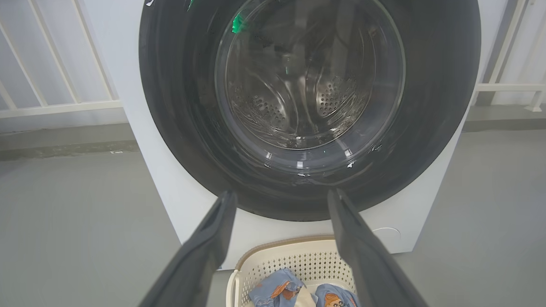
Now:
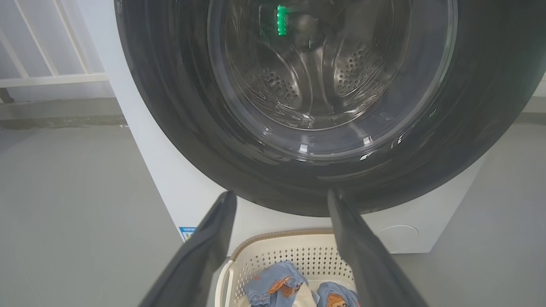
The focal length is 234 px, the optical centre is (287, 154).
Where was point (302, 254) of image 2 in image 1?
[299, 261]
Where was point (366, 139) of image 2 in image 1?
[347, 152]
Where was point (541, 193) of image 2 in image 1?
[506, 192]
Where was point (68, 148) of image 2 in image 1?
[57, 177]
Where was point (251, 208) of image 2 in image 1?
[249, 218]
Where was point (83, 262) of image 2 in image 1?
[86, 287]
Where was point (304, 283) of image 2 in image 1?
[303, 286]
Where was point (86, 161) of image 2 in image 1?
[78, 189]
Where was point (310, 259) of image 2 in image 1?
[307, 265]
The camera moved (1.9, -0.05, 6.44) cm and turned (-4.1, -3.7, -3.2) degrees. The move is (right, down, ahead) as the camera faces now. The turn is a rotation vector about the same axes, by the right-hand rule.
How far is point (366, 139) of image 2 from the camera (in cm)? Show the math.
Match in image 1: (347, 152)
Lens distortion: small
Without the rotation = (347, 152) rotated by (4.1, 3.7, 3.2) degrees = (364, 139)
Parallax in x = 364 - 366 = -2 px, too small to triangulate
Depth ≈ 38.2 cm
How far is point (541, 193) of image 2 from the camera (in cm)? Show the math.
Match in image 1: (506, 192)
Lens distortion: too large to triangulate
Depth ≈ 73.6 cm
